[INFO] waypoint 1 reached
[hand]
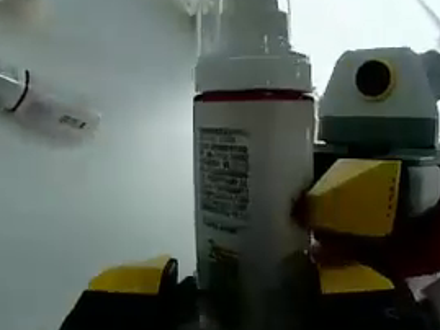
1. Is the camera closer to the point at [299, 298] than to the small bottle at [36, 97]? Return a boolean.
True
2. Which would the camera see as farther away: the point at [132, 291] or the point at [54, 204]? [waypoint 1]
The point at [54, 204]
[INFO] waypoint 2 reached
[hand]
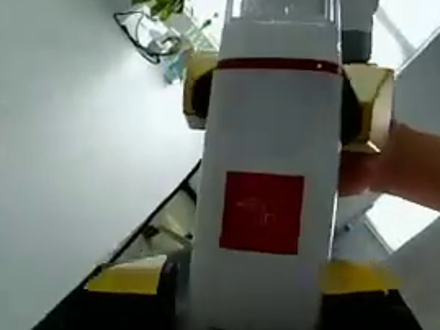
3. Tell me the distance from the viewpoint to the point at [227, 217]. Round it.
8 centimeters
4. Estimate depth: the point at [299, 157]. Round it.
8 centimeters
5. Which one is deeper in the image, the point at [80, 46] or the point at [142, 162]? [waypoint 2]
The point at [80, 46]
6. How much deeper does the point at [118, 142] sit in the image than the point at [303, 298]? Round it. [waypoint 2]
39 centimeters
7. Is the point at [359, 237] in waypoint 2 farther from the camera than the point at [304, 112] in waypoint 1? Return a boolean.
True
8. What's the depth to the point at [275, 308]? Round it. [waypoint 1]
9 centimeters
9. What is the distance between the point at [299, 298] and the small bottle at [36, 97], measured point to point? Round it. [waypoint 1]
24 centimeters
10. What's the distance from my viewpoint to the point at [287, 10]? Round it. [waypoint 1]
8 centimeters
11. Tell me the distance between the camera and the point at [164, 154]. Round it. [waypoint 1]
42 centimeters
